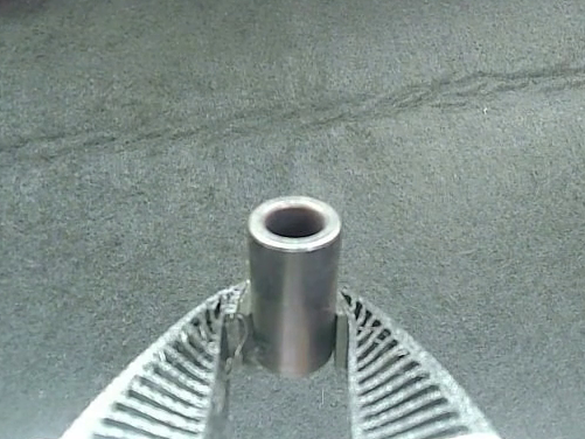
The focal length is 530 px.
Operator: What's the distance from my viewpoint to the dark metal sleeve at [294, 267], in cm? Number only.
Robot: 10.1
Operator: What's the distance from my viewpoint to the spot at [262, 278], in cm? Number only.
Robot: 10.6
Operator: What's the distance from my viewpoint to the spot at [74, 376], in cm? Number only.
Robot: 19.4
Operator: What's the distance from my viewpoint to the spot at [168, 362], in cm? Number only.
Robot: 9.9
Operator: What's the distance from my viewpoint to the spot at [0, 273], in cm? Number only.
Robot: 20.6
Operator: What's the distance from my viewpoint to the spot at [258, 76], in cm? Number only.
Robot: 25.7
